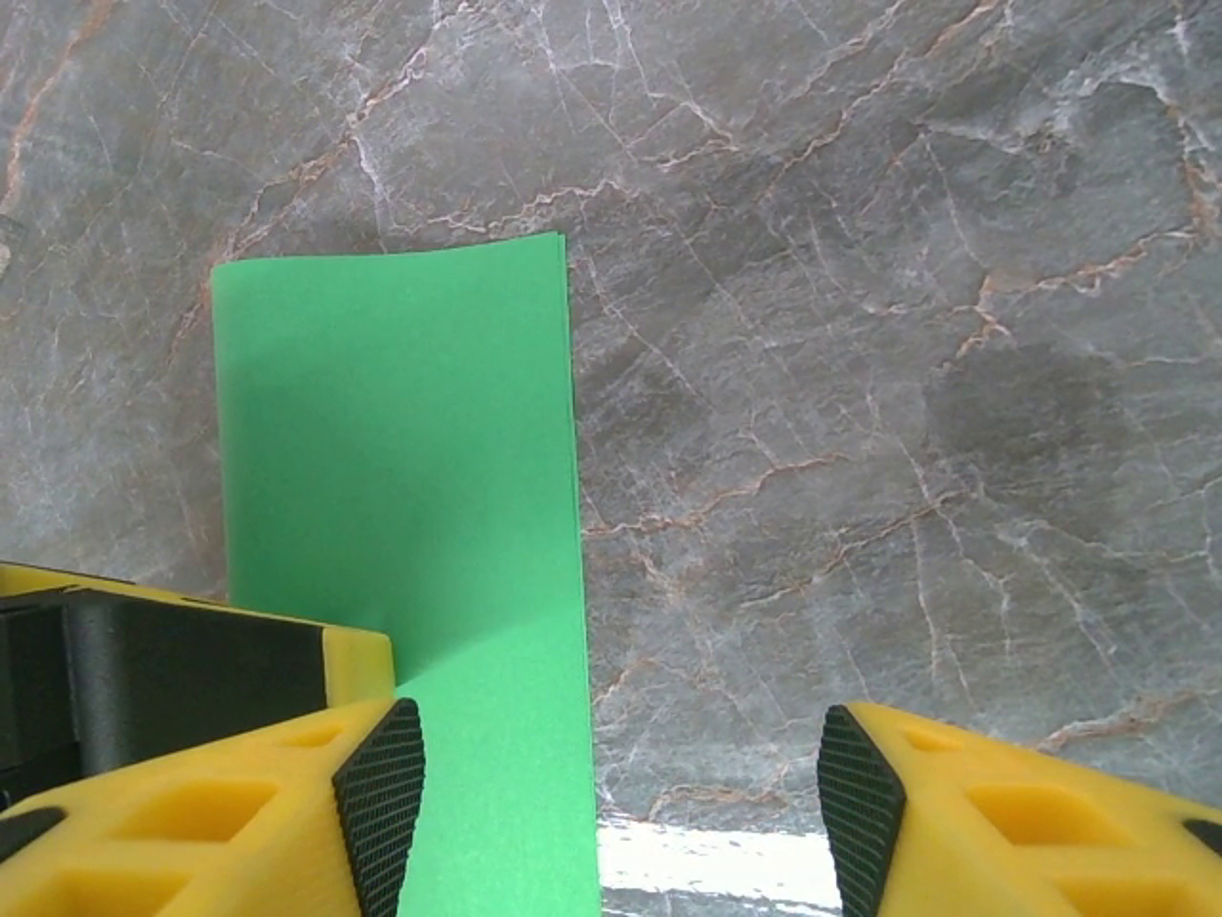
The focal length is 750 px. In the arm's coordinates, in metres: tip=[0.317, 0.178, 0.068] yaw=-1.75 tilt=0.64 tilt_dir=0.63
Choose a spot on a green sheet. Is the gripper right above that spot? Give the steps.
Green sheet: at (396, 386)
Going straight down, the gripper lands at: (756, 633)
Gap right in the picture: about -0.087 m
Gap up in the picture: about 0.049 m
Picture right, in the arm's axes = (cos(yaw), sin(yaw)) = (cos(-1.75), sin(-1.75)) = (-0.178, -0.984)
Picture up, in the arm's axes = (-sin(yaw), cos(yaw)) = (0.984, -0.178)
Move = gap right * picture right + gap up * picture up = -0.087 * (-0.178, -0.984) + 0.049 * (0.984, -0.178) = (0.064, 0.077) m
Target = tip + move = (0.317, 0.178) + (0.064, 0.077) = (0.381, 0.255) m
Length of the move = sqrt(0.064^2 + 0.077^2) = 0.100 m
Lined up (within 0.02 m)? 0.100 >= 0.02, so no
